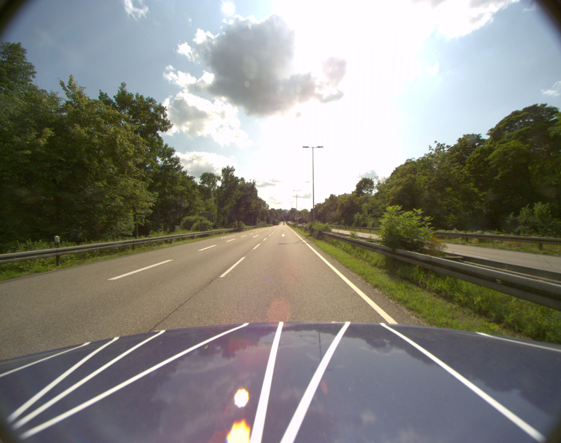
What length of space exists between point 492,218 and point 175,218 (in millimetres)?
52255

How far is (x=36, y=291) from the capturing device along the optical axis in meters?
5.59

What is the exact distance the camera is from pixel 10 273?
726cm

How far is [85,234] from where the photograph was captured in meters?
12.4

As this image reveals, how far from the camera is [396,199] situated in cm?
2469

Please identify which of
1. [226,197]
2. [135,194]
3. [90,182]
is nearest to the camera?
[90,182]

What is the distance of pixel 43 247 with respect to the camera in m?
8.35

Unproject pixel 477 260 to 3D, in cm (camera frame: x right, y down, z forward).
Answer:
(872, 164, 875)

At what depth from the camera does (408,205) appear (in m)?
24.3

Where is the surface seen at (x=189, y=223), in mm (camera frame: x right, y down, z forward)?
(-14289, -70, 30670)

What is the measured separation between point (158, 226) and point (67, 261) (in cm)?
2753

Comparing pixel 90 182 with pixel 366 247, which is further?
pixel 90 182

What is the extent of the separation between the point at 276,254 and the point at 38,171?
12.2m

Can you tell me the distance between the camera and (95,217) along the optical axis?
1433 centimetres

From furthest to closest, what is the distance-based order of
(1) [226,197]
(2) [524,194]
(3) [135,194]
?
(1) [226,197] > (2) [524,194] > (3) [135,194]

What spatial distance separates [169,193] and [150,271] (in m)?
40.2

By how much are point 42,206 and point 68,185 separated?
69.0 inches

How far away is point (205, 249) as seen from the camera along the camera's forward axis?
1326 cm

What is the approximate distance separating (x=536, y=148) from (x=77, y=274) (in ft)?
157

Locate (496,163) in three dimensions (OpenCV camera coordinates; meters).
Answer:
(26.50, -7.43, 24.34)

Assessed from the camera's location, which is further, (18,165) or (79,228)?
(79,228)

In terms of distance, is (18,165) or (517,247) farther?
(517,247)

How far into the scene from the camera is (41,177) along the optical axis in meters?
9.39
